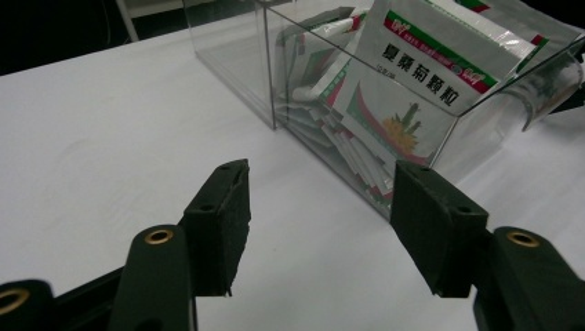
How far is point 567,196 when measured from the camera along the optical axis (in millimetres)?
290

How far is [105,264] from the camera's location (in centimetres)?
21.0

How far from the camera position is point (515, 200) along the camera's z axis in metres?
0.286
